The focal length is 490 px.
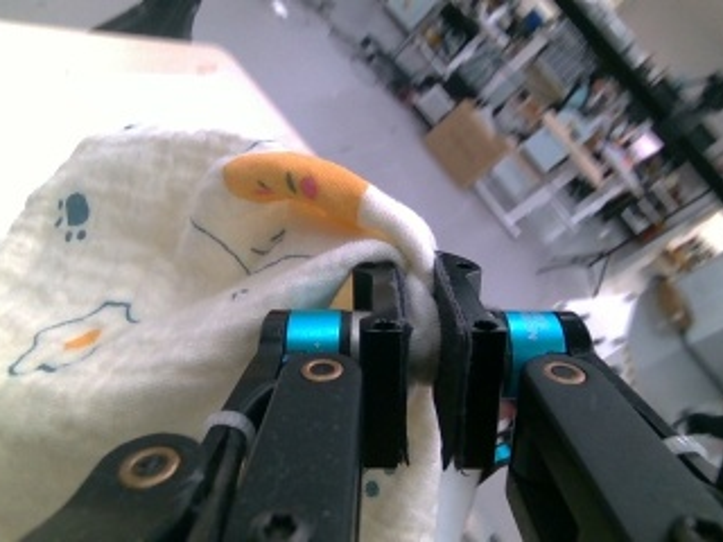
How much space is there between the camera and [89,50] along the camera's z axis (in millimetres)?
439

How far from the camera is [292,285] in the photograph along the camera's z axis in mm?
106

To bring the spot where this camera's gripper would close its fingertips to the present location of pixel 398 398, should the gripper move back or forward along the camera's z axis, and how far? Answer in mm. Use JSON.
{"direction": "back", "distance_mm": 33}

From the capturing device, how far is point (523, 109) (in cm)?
381.1

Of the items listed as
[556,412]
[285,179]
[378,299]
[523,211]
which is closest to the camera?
[556,412]

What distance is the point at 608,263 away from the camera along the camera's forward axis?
427.0 cm

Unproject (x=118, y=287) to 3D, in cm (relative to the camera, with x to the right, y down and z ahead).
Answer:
(-6.4, 0.4, 12.8)

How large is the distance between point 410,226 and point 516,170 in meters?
4.134

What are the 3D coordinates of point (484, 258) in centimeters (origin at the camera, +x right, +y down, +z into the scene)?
(71.6, -7.2, 285.4)

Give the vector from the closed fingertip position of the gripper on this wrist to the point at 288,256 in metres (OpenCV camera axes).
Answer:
(-0.028, -0.011, 0.007)

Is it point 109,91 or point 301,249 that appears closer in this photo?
point 301,249

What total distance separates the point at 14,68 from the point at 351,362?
42.6cm

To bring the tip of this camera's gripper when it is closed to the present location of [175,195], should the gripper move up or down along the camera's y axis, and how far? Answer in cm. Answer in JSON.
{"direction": "up", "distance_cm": 2.8}

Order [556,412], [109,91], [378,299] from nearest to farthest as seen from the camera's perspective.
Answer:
[556,412] < [378,299] < [109,91]

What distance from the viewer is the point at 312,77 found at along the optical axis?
8.615ft

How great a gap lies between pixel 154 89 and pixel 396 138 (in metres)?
2.631

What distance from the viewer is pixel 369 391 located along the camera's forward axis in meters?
0.081

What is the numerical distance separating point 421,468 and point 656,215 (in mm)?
4848

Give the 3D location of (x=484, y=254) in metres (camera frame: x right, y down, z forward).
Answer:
(0.729, -0.100, 2.905)

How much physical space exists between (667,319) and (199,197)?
5.182 metres

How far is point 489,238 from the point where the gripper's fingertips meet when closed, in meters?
3.117

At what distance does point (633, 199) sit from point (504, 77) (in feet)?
5.380

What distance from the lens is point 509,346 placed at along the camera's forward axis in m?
0.081

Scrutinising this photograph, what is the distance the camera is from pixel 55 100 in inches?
14.83

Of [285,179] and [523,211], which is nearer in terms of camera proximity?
[285,179]

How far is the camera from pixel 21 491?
0.107 meters

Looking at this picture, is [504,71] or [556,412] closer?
[556,412]
